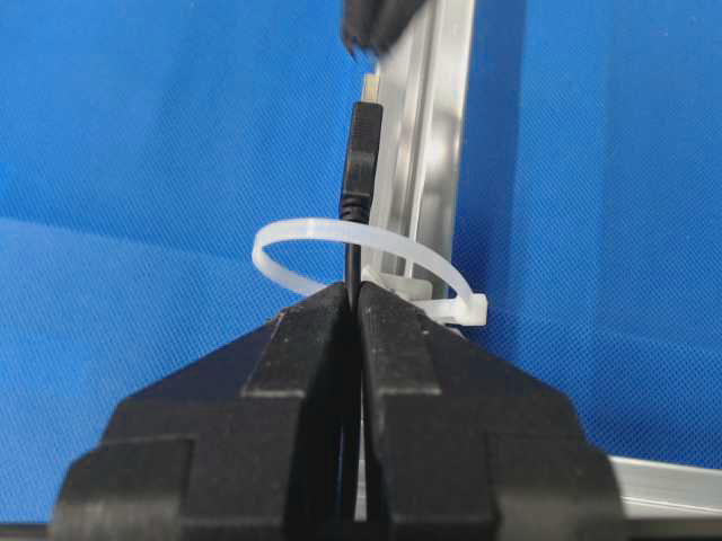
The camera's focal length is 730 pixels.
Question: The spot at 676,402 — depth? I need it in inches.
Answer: 8.7 inches from the camera.

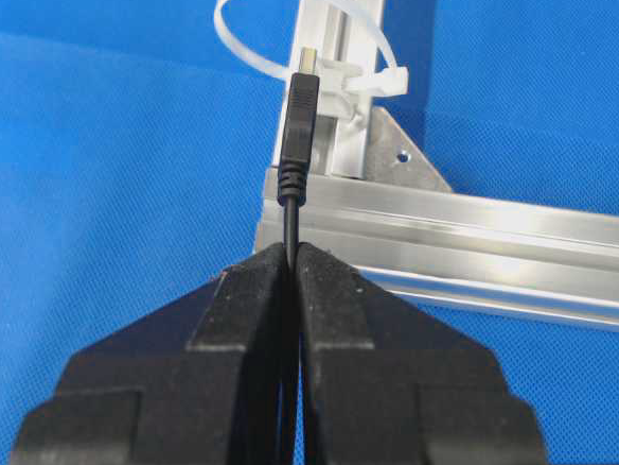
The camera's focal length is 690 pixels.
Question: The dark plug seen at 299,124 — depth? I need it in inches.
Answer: 6.5 inches from the camera.

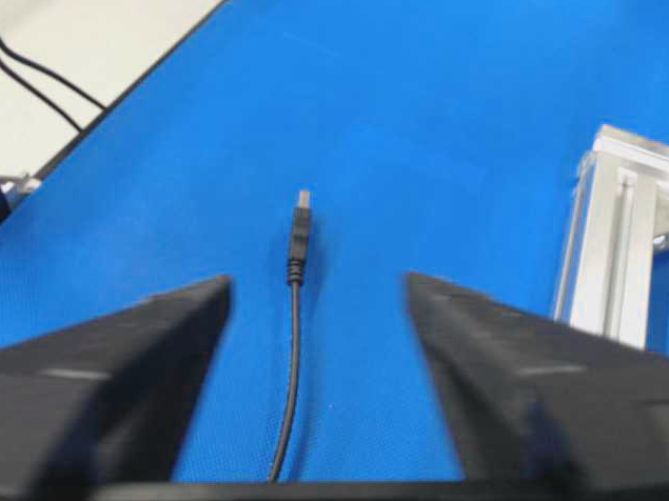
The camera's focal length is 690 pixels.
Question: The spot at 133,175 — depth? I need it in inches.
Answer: 12.2 inches from the camera.

